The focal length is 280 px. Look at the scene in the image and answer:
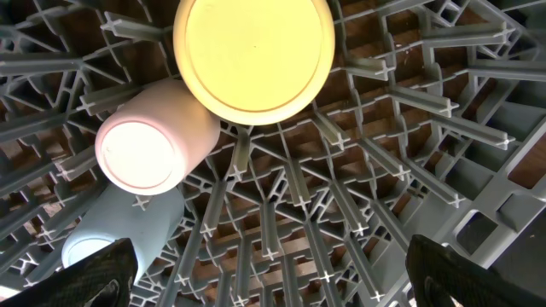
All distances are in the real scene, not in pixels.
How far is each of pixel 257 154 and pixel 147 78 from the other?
126mm

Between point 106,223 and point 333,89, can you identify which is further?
point 333,89

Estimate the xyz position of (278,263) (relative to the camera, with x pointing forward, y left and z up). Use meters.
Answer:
(0.328, -0.006, -0.129)

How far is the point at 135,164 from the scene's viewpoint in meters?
0.171

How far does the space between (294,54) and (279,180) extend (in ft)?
0.480

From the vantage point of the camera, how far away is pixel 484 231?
239mm

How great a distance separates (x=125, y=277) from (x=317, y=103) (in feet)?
0.728

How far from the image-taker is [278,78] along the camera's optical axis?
0.173 m

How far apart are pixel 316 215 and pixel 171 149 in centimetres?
18.7

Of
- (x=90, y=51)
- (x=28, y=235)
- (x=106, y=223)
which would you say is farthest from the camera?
(x=28, y=235)

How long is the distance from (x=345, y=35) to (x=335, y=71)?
0.033 m

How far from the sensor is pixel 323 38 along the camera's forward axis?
0.167 metres

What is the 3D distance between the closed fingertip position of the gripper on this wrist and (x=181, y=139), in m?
0.105

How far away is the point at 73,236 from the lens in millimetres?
190

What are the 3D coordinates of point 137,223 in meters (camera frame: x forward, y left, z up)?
(0.207, 0.102, -0.052)

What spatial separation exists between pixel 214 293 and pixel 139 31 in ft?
0.982

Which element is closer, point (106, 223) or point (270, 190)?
point (106, 223)

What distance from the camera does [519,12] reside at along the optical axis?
247 mm

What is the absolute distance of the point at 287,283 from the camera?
308 mm

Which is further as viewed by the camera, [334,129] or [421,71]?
[421,71]

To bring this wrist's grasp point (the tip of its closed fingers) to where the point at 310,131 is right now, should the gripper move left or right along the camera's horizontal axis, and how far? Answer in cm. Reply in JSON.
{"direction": "right", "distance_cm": 3.8}

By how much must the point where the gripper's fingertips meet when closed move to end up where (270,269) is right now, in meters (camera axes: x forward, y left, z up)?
(0.239, 0.003, -0.105)

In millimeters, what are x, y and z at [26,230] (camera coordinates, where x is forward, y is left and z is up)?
(299, 270, -83)

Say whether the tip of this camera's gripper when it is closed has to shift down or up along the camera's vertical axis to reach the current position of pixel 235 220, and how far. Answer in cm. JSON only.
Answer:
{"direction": "down", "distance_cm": 3.6}

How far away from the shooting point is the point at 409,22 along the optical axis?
0.824ft

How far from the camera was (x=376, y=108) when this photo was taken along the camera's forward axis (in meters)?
0.274

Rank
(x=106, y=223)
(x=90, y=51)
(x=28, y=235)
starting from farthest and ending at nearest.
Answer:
(x=28, y=235), (x=90, y=51), (x=106, y=223)
